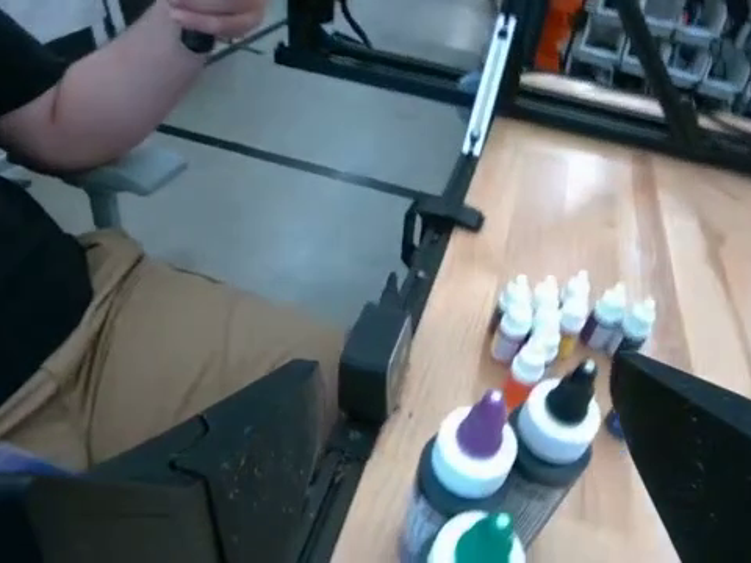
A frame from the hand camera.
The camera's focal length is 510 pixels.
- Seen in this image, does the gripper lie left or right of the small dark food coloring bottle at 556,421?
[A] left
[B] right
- [A]
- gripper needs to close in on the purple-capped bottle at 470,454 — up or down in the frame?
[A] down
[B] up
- [A]
